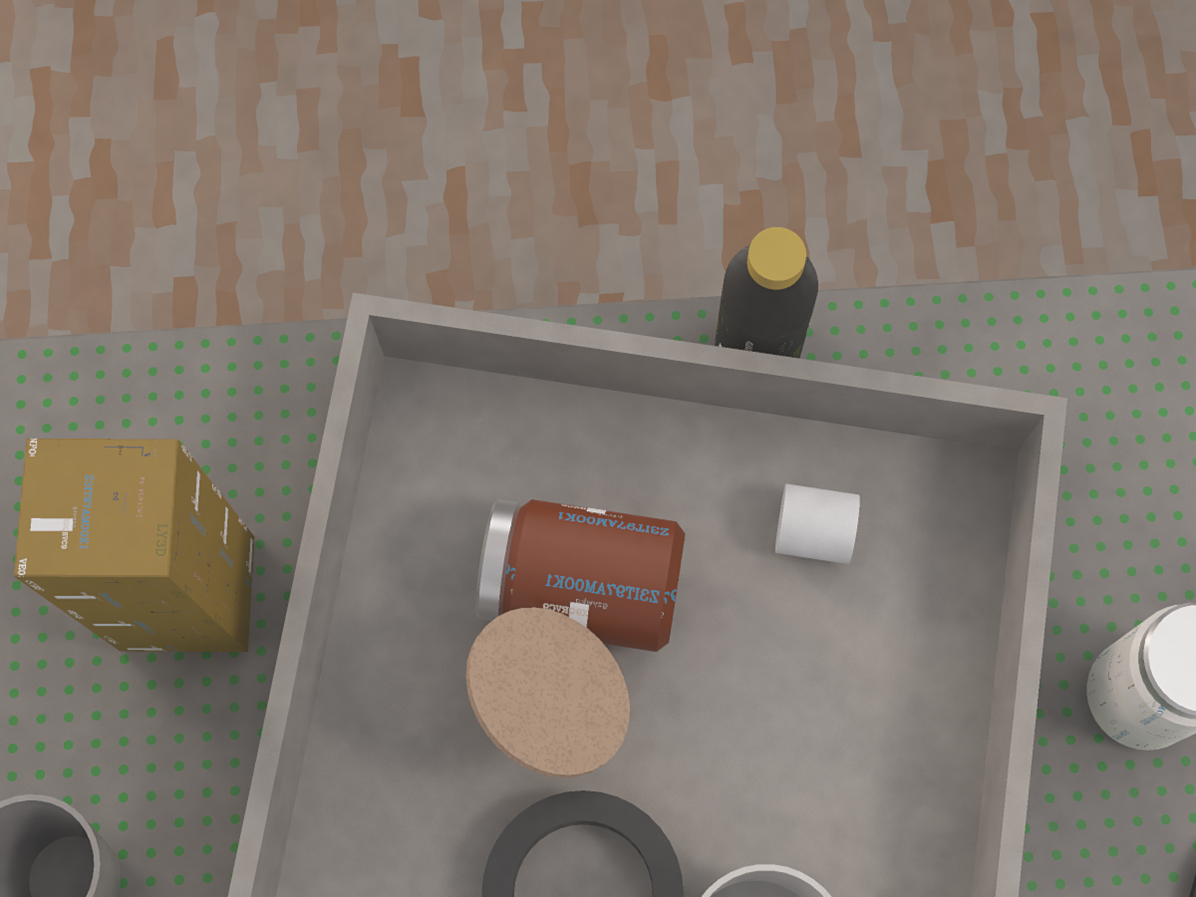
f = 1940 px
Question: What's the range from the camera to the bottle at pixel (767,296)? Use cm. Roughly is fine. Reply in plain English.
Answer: Around 103 cm.

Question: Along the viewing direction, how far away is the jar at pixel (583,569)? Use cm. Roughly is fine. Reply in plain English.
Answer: It's about 104 cm away.

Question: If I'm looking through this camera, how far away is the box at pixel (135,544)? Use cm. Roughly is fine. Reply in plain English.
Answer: The box at pixel (135,544) sits about 92 cm away.

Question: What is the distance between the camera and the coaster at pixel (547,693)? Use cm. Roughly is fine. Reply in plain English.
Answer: It's roughly 102 cm from the lens.

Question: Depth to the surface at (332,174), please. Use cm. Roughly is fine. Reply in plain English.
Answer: It's 218 cm away.

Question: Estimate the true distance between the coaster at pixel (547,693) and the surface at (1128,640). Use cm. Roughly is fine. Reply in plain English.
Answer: Approximately 31 cm.

